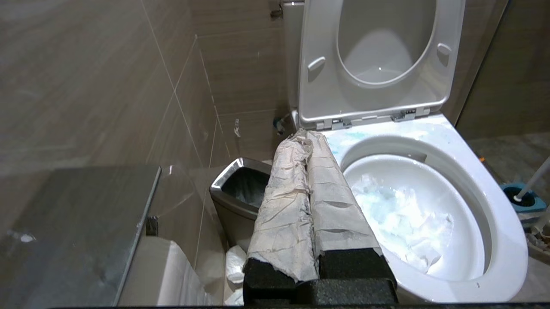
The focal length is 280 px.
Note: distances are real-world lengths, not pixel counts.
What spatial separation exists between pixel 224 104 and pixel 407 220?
29.61 inches

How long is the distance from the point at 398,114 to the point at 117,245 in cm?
71.5

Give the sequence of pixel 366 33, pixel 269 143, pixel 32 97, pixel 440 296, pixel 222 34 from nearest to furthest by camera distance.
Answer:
pixel 32 97
pixel 440 296
pixel 366 33
pixel 222 34
pixel 269 143

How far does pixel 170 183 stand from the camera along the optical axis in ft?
1.862

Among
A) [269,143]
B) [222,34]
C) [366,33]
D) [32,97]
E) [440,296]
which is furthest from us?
[269,143]

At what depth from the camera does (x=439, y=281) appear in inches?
17.31

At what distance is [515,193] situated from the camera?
2.770 feet

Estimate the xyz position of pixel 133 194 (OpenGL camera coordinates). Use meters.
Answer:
(-0.127, -0.033, -0.250)

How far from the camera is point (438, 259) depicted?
0.594 metres

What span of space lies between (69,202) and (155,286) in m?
0.116

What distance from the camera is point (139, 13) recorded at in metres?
0.496

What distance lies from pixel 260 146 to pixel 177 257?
942 mm

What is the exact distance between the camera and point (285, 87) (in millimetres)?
1067

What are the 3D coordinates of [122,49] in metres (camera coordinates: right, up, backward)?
(-0.233, 0.166, -0.423)

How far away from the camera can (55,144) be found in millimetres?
275

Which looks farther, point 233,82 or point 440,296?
point 233,82

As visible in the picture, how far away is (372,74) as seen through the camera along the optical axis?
686 mm

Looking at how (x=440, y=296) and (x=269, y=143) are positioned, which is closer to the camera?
(x=440, y=296)

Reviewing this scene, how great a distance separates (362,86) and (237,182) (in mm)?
460

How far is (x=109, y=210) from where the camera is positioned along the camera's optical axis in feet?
0.777

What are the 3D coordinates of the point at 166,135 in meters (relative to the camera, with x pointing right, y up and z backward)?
(-0.223, 0.046, -0.573)

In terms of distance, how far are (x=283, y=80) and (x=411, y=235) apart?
67.6cm
